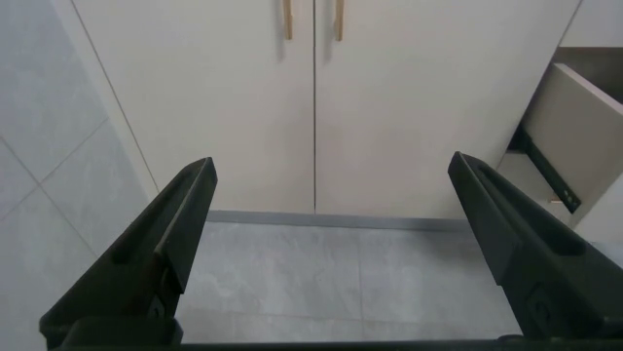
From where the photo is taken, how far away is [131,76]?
0.592 m

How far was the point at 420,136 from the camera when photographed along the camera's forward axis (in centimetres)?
64.6

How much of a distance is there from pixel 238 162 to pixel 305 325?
0.405 metres

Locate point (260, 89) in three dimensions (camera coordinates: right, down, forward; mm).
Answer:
(-96, -178, 596)

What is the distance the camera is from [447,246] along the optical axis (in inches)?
34.42

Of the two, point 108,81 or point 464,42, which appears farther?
point 108,81

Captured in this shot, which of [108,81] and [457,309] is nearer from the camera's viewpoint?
[108,81]

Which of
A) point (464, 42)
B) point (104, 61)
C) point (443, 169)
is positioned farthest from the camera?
point (443, 169)

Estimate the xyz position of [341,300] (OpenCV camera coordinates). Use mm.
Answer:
(73, 286, 769)

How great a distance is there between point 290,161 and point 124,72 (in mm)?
369

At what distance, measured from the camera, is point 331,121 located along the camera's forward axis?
2.084 ft

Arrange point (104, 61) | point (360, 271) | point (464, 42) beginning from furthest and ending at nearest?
point (360, 271) > point (104, 61) > point (464, 42)

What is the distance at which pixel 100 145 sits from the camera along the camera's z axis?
637 millimetres

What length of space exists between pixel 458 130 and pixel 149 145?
662 millimetres

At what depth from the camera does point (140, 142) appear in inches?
27.53

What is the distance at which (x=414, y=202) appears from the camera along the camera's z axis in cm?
77.7

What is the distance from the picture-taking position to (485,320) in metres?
0.731

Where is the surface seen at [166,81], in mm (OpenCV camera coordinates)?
(-274, -194, 595)

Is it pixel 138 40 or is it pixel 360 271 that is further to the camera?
pixel 360 271

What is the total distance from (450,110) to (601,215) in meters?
0.286

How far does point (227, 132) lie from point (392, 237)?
541 mm

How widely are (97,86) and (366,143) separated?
54.9 centimetres

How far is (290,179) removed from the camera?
2.473ft
